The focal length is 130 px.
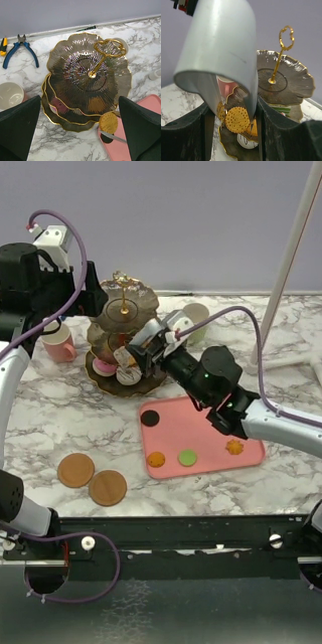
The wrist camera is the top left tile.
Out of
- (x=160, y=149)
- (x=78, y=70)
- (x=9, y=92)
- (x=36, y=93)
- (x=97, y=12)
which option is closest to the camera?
(x=160, y=149)

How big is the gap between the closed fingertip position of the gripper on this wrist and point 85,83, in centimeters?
11.8

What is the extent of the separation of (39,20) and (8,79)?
247 mm

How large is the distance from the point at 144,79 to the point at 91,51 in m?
0.384

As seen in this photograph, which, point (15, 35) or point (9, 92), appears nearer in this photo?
point (9, 92)

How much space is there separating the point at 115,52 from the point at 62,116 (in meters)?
0.199

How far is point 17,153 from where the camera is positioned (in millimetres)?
100

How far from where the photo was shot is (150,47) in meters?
0.631

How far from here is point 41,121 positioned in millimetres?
449

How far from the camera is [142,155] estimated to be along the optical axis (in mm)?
87

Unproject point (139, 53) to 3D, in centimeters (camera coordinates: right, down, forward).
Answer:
(27.4, -12.5, 60.5)

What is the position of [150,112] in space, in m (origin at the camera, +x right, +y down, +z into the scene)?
(0.050, 0.023, 0.092)

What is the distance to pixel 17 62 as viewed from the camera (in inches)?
19.68

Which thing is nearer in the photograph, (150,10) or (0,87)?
(0,87)

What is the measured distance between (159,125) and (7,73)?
0.516m

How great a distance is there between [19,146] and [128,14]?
716 millimetres

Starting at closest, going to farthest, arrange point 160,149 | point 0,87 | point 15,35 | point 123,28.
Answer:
point 160,149
point 0,87
point 15,35
point 123,28

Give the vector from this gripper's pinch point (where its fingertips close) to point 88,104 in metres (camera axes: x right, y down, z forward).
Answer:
(0.017, 0.024, 0.094)

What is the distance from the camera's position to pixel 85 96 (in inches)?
9.88

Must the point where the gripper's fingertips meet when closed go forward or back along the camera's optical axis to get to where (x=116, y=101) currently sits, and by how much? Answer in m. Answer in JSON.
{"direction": "forward", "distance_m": 0.104}

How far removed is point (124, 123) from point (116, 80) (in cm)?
15.8

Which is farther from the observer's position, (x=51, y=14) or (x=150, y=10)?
(x=150, y=10)

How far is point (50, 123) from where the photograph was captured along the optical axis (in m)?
0.451

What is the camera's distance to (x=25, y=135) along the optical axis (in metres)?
0.112

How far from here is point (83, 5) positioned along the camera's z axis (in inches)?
19.84

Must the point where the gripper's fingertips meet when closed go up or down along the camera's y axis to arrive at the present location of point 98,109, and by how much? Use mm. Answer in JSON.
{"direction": "down", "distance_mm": 34}

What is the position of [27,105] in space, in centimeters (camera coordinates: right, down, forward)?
(-4.7, 2.2, 11.8)
